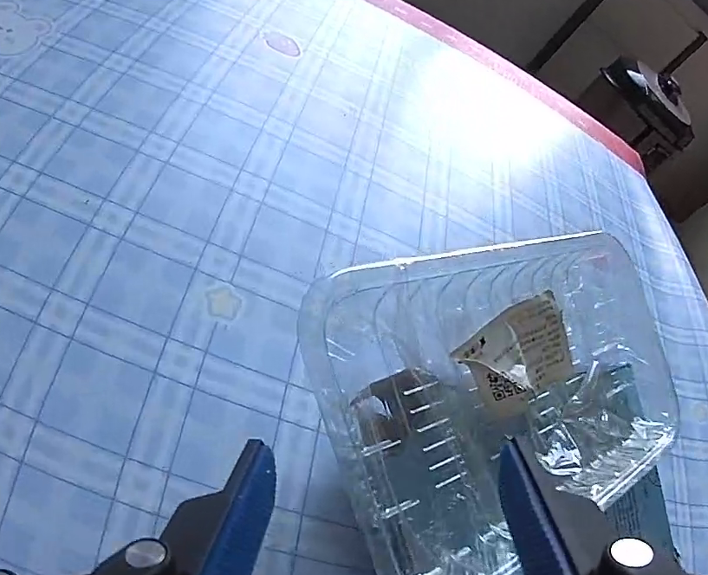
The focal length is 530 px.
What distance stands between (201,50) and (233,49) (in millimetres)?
23

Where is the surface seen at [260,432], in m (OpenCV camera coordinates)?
(-0.036, 0.054, 0.194)

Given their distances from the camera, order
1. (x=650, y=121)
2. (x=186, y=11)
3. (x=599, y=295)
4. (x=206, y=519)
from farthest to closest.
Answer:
(x=650, y=121)
(x=186, y=11)
(x=599, y=295)
(x=206, y=519)

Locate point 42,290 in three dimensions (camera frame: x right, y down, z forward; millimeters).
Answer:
(-121, -1, 182)

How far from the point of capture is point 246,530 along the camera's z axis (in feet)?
0.299

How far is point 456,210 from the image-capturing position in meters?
0.319

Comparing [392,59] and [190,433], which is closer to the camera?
[190,433]

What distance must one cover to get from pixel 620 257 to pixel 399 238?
0.378 feet

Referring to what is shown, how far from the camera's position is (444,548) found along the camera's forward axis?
0.159 m

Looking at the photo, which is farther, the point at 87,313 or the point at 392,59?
the point at 392,59

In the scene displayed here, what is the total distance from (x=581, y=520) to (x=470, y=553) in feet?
0.306

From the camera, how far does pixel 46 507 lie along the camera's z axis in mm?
144

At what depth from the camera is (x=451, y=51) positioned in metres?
0.447

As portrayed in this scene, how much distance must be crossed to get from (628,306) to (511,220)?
12.0cm

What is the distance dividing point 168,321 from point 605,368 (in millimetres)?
200

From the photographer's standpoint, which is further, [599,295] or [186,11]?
[186,11]

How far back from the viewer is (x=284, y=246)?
0.246 metres

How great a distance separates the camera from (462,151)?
14.15 inches

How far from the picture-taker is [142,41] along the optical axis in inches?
11.00

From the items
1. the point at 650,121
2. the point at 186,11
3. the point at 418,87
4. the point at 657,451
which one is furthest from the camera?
the point at 650,121

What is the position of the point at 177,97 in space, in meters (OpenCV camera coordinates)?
(-0.097, -0.104, 0.267)

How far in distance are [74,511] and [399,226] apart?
212mm

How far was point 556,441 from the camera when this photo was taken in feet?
0.643
